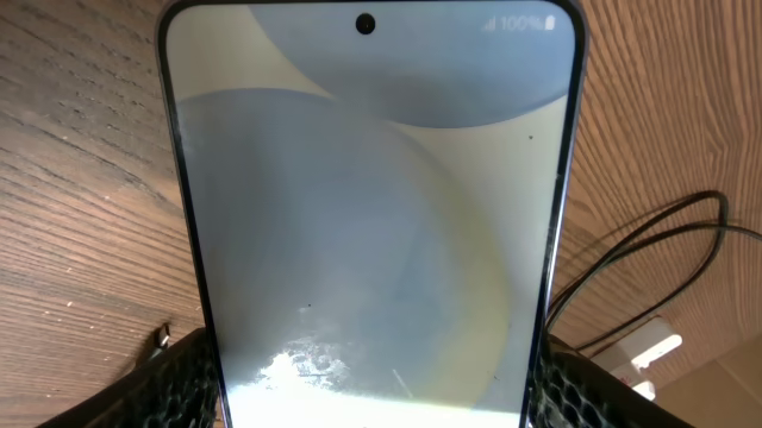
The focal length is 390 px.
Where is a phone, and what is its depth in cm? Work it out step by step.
Position in the image: (372, 117)
Endpoints: (186, 214), (561, 214)
Apparent size = 561 − 186 = 375 px
True size ≈ 7.5 cm
Depth = focal length × true size ÷ apparent size = 390 × 7.5 ÷ 375 = 7.8 cm
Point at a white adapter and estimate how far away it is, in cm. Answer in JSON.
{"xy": [655, 339], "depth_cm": 42.7}
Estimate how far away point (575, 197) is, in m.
0.239
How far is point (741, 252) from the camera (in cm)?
38.7
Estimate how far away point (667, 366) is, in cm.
62.1
